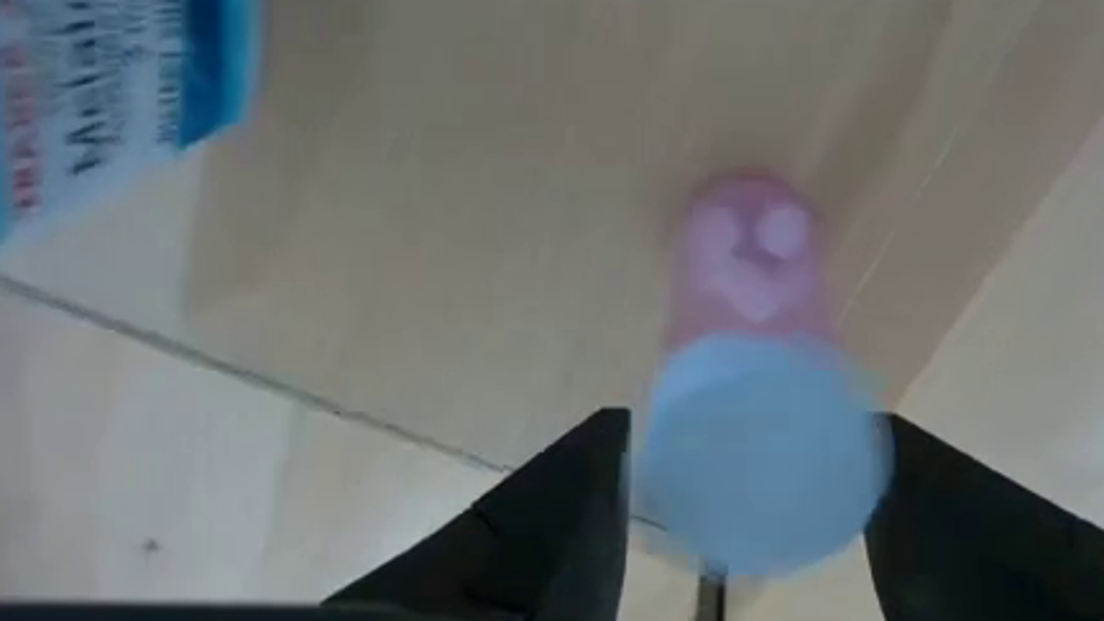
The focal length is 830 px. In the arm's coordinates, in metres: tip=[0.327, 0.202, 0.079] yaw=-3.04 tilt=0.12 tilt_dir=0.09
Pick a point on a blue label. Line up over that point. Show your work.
Blue label: at (57, 29)
Where the gripper would land: (750, 451)
Error right in the picture: about -0.076 m
Error up in the picture: about 0.054 m
Picture right, in the arm's axes = (cos(yaw), sin(yaw)) = (cos(-3.04), sin(-3.04)) = (-0.995, -0.101)
Picture up, in the arm's axes = (-sin(yaw), cos(yaw)) = (0.101, -0.995)
Move = error right * picture right + error up * picture up = -0.076 * (-0.995, -0.101) + 0.054 * (0.101, -0.995) = (0.081, -0.046) m
Goal = tip + move = (0.327, 0.202) + (0.081, -0.046) = (0.408, 0.156) m
Length of the move = sqrt(0.081^2 + (-0.046)^2) = 0.093 m
Lined up to begin with (within 0.02 m)? 0.093 >= 0.02, so no
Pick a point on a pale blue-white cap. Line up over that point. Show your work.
Pale blue-white cap: at (755, 425)
Where the gripper would land: (750, 451)
Error right in the picture: about 0.001 m
Error up in the picture: about 0.013 m
Picture right, in the arm's axes = (cos(yaw), sin(yaw)) = (cos(-3.04), sin(-3.04)) = (-0.995, -0.101)
Picture up, in the arm's axes = (-sin(yaw), cos(yaw)) = (0.101, -0.995)
Move = error right * picture right + error up * picture up = 0.001 * (-0.995, -0.101) + 0.013 * (0.101, -0.995) = (0.000, -0.013) m
Goal = tip + move = (0.327, 0.202) + (0.000, -0.013) = (0.327, 0.189) m
Length of the move = sqrt(0.000^2 + (-0.013)^2) = 0.013 m
Lined up to begin with (within 0.02 m)? 0.013 < 0.02, so yes
